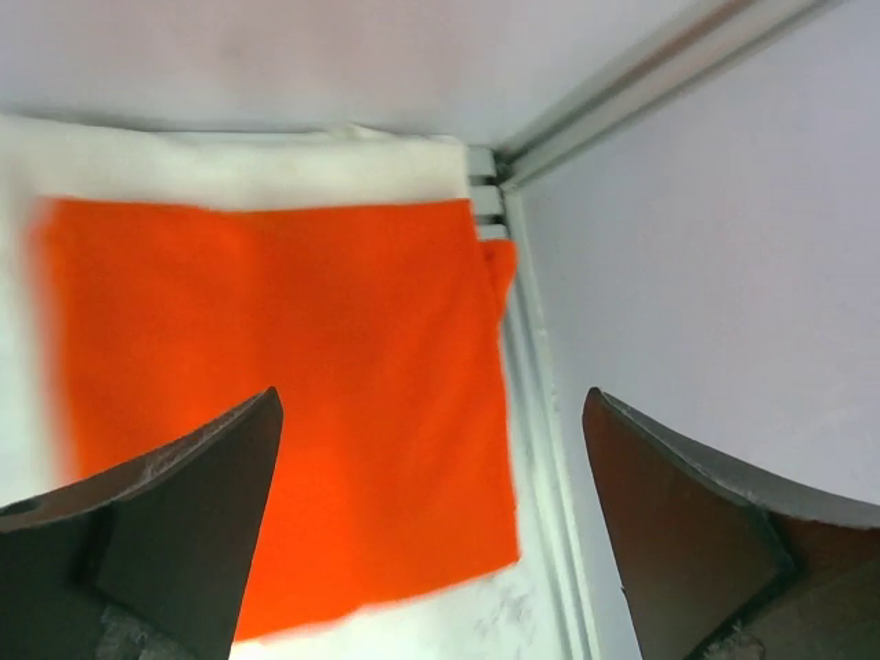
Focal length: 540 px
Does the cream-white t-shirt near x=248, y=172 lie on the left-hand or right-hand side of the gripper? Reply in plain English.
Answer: Left, that's it.
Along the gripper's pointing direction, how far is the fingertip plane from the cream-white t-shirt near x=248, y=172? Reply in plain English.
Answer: It's 179 mm.
